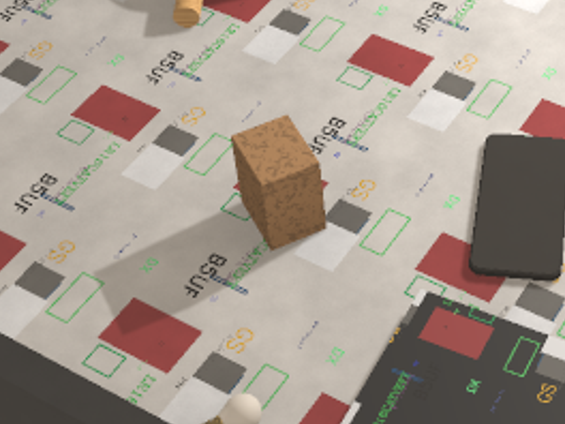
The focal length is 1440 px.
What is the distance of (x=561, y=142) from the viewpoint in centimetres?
118.3

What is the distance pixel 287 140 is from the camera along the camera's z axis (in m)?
1.115

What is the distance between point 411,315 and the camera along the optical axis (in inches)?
42.21

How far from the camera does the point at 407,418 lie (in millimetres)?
1014

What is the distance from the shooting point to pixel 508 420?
1.004 meters

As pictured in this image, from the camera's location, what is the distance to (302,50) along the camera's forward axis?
129.8 cm
